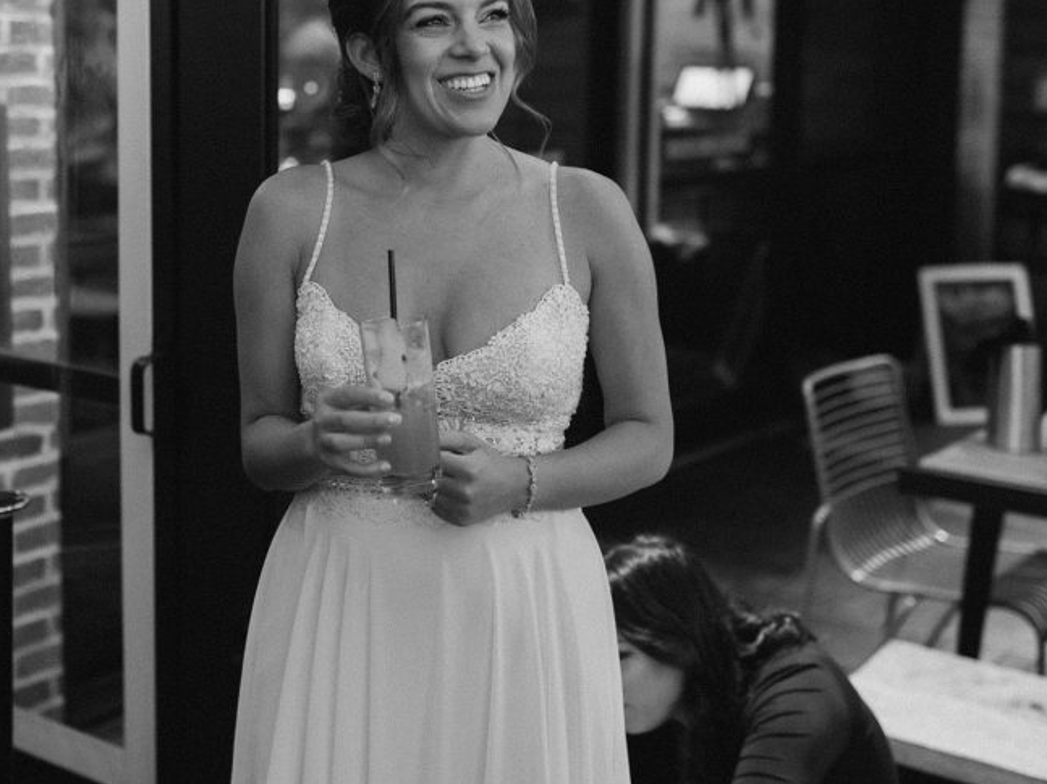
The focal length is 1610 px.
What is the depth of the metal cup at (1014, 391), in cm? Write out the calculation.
Edge pixels: (1017, 343), (1014, 453)
True span ≈ 22.9 cm
Span in the image = √((1017 - 1014)² + (453 - 343)²) = 110 px
Depth = focal length × true span / span in the image = 1610 × 22.9 / 110 = 335.2 cm
